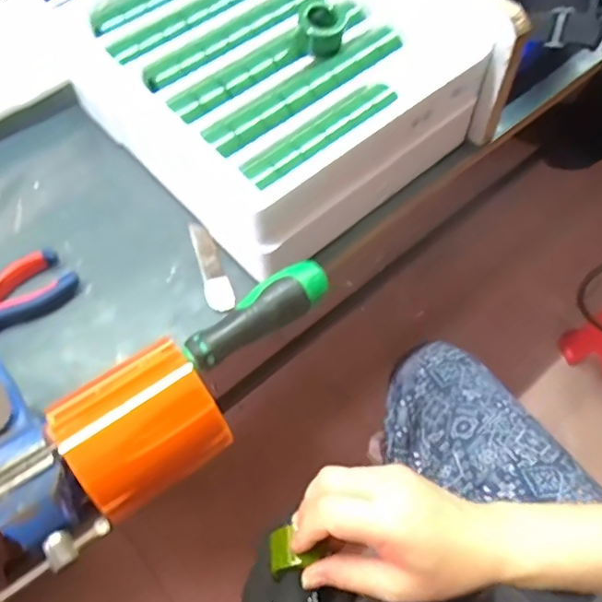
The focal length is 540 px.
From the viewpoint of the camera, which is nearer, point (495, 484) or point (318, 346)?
point (495, 484)

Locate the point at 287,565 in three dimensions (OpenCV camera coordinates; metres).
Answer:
(-0.009, 0.178, 0.365)

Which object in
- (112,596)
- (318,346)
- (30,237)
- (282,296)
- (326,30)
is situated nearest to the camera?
(282,296)

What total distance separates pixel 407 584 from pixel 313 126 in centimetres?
32.6

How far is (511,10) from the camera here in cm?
43.7

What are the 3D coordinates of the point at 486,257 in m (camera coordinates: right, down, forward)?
(0.442, -0.103, 1.319)

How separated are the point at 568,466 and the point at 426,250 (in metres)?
0.847

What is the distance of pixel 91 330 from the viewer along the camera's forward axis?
44.1cm

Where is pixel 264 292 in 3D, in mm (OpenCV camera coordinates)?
(-24, -5, 346)

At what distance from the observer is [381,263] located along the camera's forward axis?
4.244ft

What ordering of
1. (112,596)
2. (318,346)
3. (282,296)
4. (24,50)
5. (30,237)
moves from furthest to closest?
(318,346) → (112,596) → (24,50) → (30,237) → (282,296)

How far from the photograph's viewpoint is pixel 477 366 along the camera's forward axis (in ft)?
2.115

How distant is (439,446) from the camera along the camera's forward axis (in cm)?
57.6

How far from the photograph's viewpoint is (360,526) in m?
0.337

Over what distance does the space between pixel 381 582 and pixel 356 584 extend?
16 mm

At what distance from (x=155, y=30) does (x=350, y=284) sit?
0.868 m

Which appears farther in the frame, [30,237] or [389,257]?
[389,257]

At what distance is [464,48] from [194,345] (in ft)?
1.094

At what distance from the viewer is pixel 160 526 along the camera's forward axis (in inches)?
40.53

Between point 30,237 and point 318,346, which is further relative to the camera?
point 318,346

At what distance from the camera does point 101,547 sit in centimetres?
97.5

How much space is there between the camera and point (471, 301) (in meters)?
1.410

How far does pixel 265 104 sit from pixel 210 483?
0.884 metres
